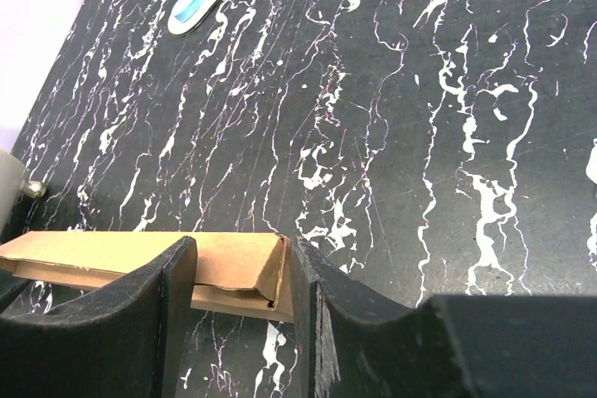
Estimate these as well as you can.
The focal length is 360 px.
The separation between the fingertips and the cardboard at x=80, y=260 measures 96 millimeters.
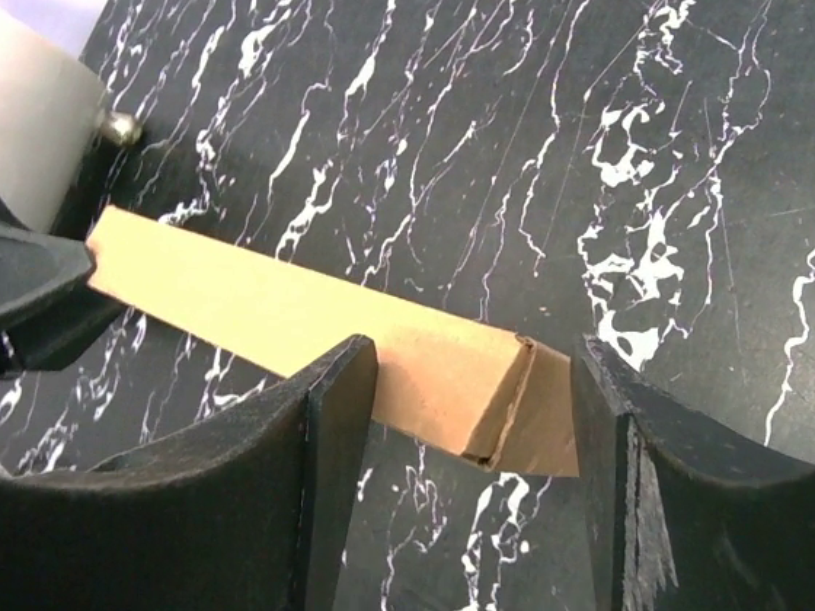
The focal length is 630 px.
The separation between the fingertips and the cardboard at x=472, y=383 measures 10 millimeters.
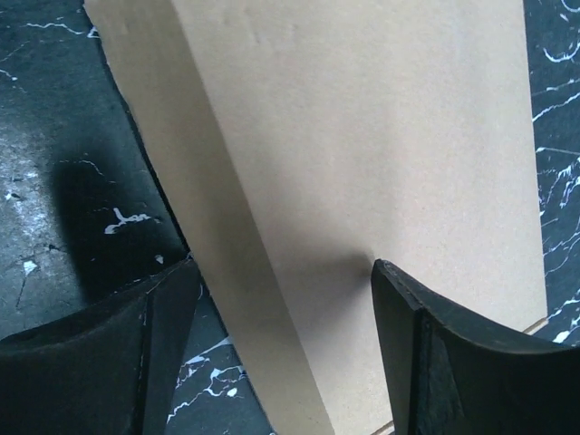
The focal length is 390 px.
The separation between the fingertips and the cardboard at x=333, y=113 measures 60 millimeters.
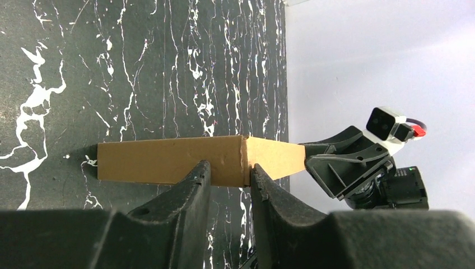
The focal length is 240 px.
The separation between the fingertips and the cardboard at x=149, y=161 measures 60 millimeters.
